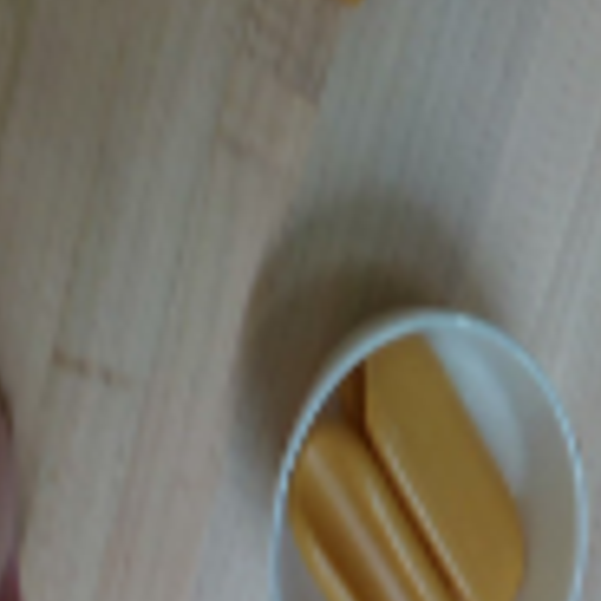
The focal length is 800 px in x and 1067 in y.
Point (173, 199) is at a depth of twenty-nine centimetres.
Taking depth into account, point (310, 316) and point (565, 591) are eleven centimetres apart.
Relative to the camera, point (382, 218) sits at a depth of twenty-nine centimetres.
Straight-line distance, point (205, 238) to point (388, 160): seven centimetres.
The actual distance between point (173, 199) and point (382, 218) is close to eight centimetres.
The distance between the lens and point (205, 238) is twenty-nine centimetres.
